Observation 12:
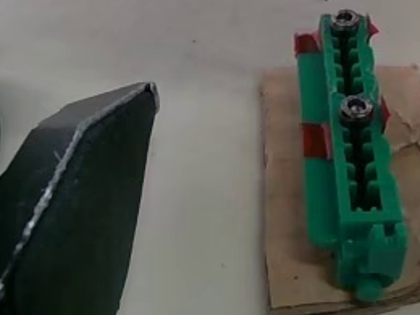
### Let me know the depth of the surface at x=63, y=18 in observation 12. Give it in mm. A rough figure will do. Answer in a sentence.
The image puts the surface at x=63, y=18 in observation 12 at a depth of 145 mm.

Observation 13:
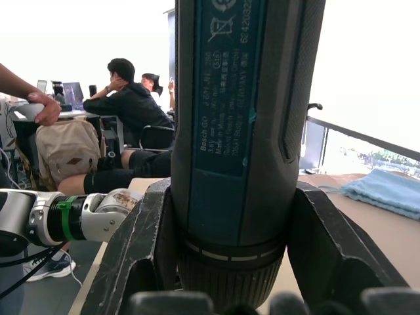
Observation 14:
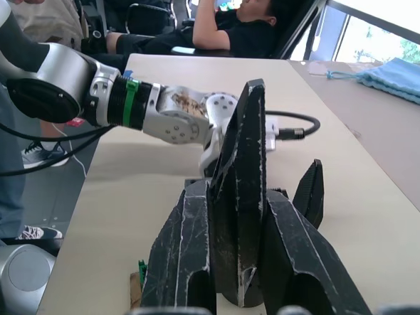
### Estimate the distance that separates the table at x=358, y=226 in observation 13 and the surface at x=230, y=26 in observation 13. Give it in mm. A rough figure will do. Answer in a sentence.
The estimated distance from the surface at x=230, y=26 in observation 13 to the table at x=358, y=226 in observation 13 is 56 mm.

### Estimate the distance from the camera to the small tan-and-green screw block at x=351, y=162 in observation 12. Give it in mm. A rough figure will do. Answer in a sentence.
The estimated depth of the small tan-and-green screw block at x=351, y=162 in observation 12 from the camera is 94 mm.

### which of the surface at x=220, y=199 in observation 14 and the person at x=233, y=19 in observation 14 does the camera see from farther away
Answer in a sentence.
Between the surface at x=220, y=199 in observation 14 and the person at x=233, y=19 in observation 14, the one lying at greater depth is the person at x=233, y=19 in observation 14.

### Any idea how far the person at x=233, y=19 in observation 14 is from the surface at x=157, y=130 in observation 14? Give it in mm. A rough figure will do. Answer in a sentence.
A straight line from the person at x=233, y=19 in observation 14 to the surface at x=157, y=130 in observation 14 would be 1071 mm long.

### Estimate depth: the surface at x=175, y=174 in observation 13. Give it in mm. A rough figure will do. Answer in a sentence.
The surface at x=175, y=174 in observation 13 has a depth from the camera of 72 mm.

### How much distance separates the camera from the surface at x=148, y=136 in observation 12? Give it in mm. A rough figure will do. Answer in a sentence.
Looking through the camera, the surface at x=148, y=136 in observation 12 is about 101 mm away.

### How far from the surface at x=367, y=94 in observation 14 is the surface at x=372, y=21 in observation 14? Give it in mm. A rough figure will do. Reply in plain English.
Straight-line distance, the surface at x=372, y=21 in observation 14 to the surface at x=367, y=94 in observation 14: 784 mm.

